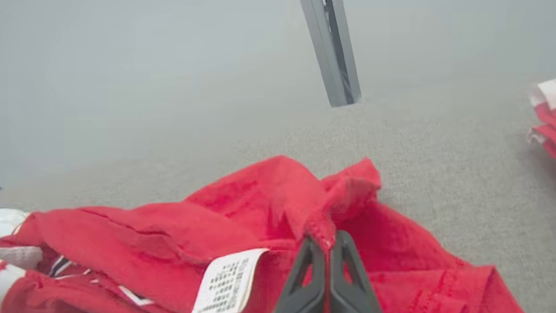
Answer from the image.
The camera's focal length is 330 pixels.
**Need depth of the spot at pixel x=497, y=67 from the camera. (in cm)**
around 60.3 cm

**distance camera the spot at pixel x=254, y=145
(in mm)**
around 370 mm

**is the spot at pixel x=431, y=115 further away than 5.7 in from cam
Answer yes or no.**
yes

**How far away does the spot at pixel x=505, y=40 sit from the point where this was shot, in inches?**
around 22.9 in

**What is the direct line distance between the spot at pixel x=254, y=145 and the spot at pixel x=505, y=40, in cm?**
around 51.8 cm

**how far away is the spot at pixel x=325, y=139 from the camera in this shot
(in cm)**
around 33.1 cm

